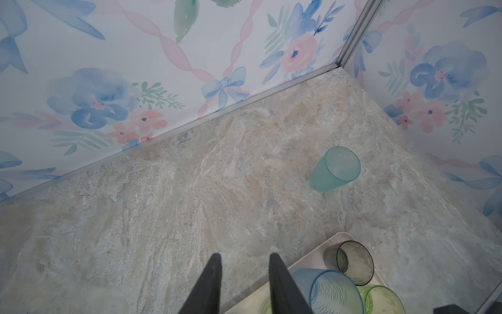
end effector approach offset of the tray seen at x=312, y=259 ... 21 centimetres
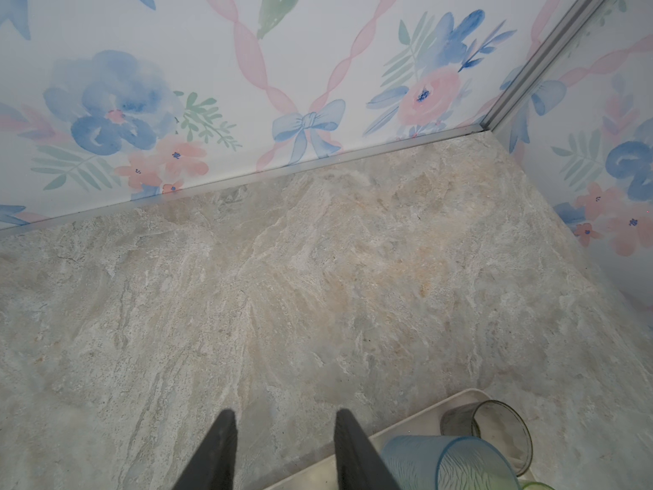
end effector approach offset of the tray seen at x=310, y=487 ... 13 centimetres
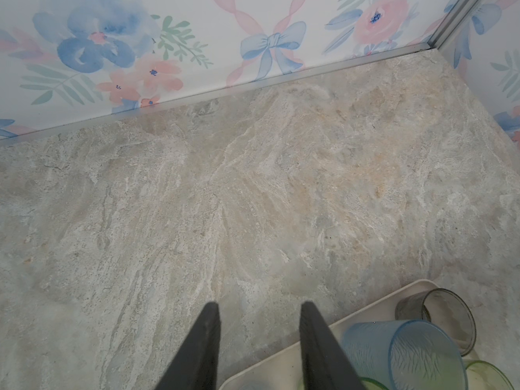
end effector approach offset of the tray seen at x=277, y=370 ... 14 centimetres
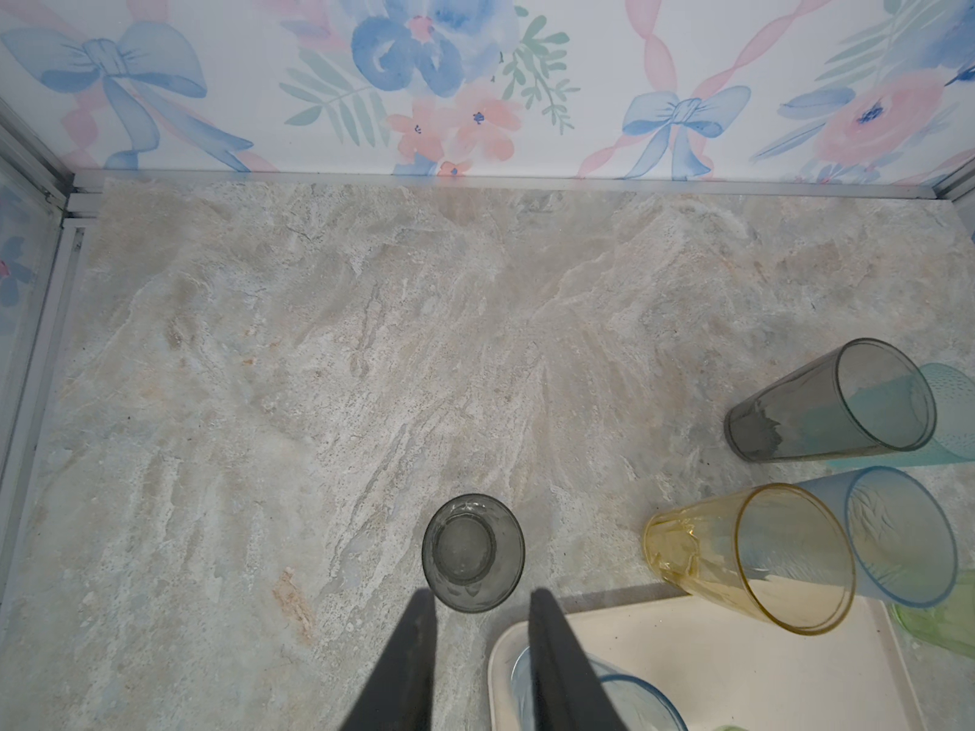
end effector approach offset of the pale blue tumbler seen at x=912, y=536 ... 15 centimetres
